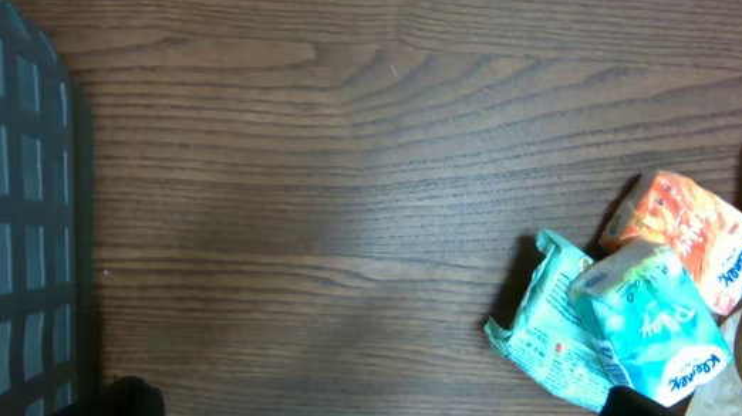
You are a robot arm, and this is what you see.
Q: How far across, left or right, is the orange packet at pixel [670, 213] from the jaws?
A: Roughly 161 millimetres to the right for the orange packet at pixel [670, 213].
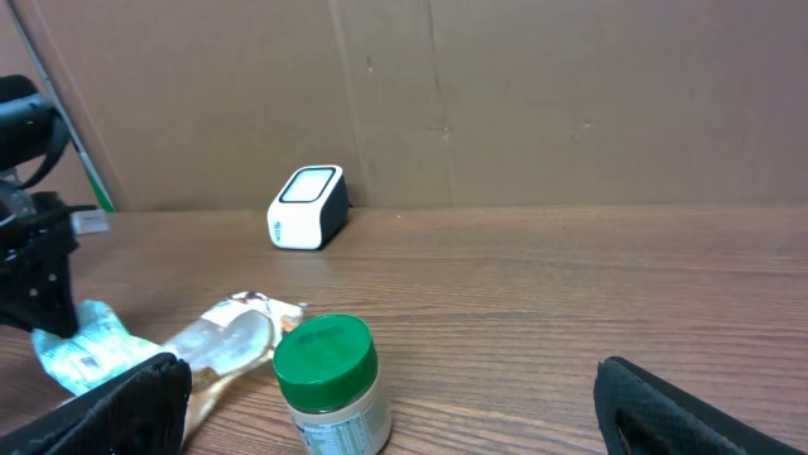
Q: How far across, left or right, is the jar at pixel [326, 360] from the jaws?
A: Roughly 47 millimetres to the left for the jar at pixel [326, 360].
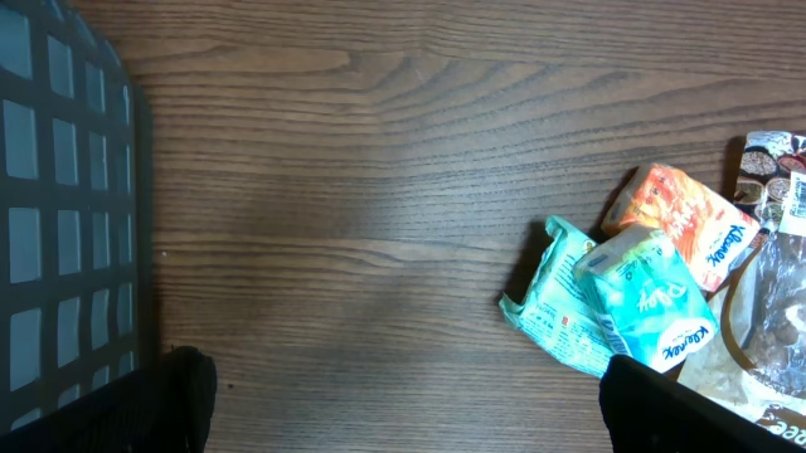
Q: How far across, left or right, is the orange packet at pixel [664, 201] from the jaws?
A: Roughly 161 millimetres to the right for the orange packet at pixel [664, 201].
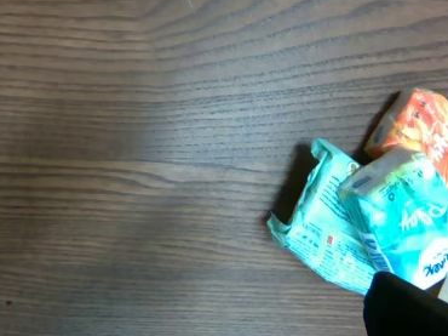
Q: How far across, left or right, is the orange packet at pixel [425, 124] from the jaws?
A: Roughly 161 millimetres to the right for the orange packet at pixel [425, 124].
